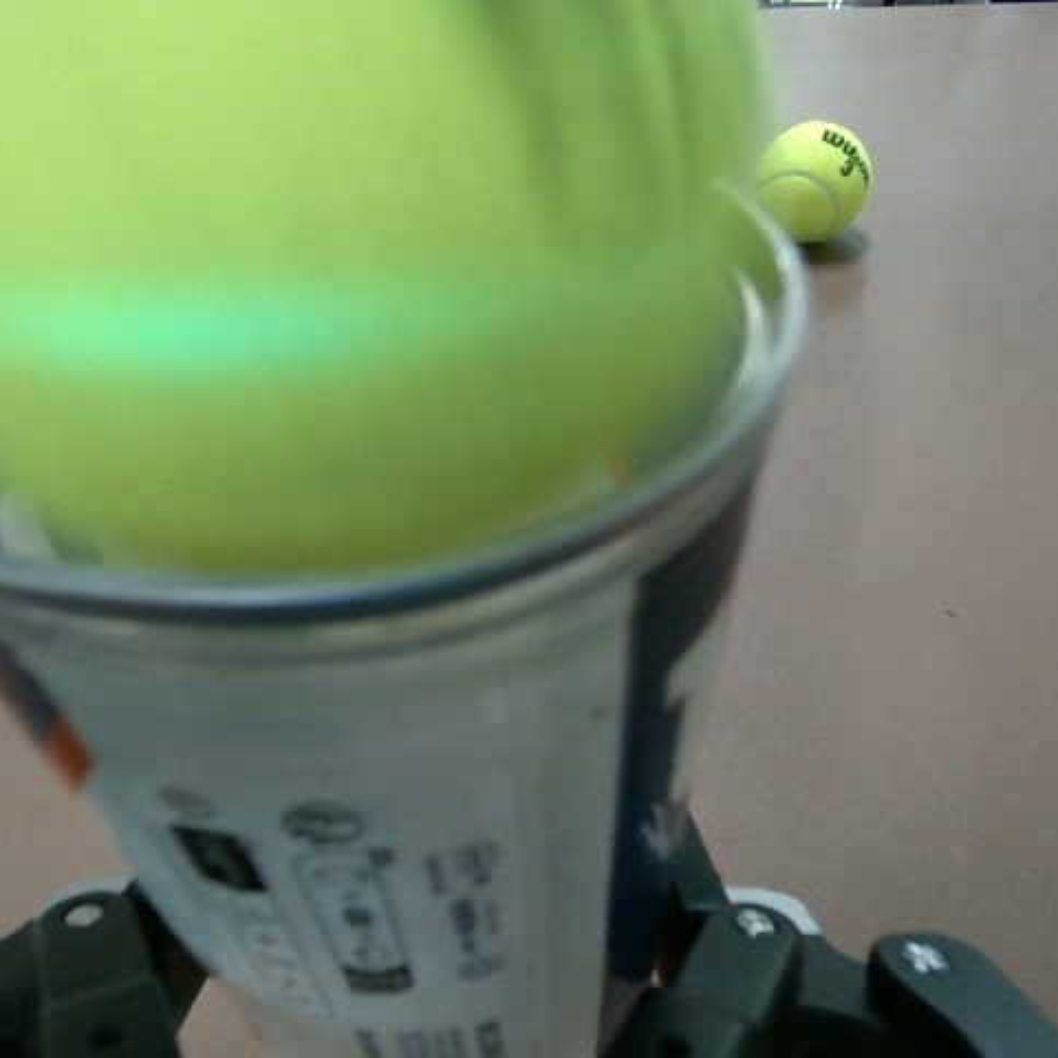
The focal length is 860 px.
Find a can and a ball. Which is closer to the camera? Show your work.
Can: pixel (391, 792), depth ~ 8.3 cm
Ball: pixel (812, 170), depth ~ 49.4 cm
Comparison: 8.3 < 49.4
Closer to the camera: can
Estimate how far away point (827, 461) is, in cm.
38.3
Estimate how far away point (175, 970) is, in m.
0.12
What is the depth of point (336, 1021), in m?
0.10
